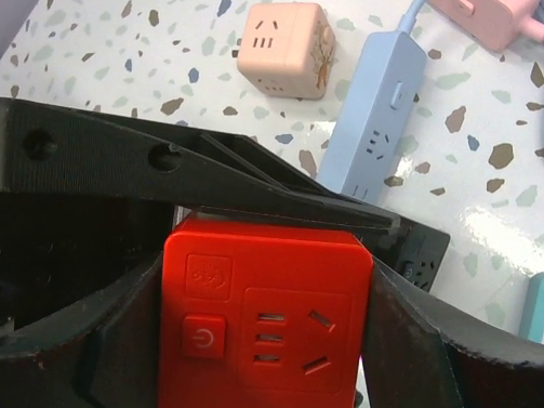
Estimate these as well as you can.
is the pink power strip at [490, 4] down or up from the red cube socket at [264, 302] in the frame -> Up.
What camera-frame translation would place the peach cube socket at [288, 39] exactly where the red cube socket at [264, 302] is (left/right, up/down, forward/back)? (Unit: millimetres) -> Left 16 millimetres, down 150 millimetres and back 192 millimetres.
If the robot picked up the blue power strip at [386, 80] and carried it over to the pink power strip at [490, 4], would it move up or down in the image? -> Up.
To sit in the horizontal centre of the image, should the blue power strip at [386, 80] move right or left? -> Left.
Would a person carrying the peach cube socket at [288, 39] over to the pink power strip at [490, 4] have to move it toward the right or the left side of the photo? -> Right.
versus the red cube socket at [264, 302], is the pink power strip at [490, 4] farther or closer in camera depth? -> Farther.
What depth direction, closer to the camera or farther from it, takes the blue power strip at [386, 80] to the red cube socket at [264, 302]? -> Closer.
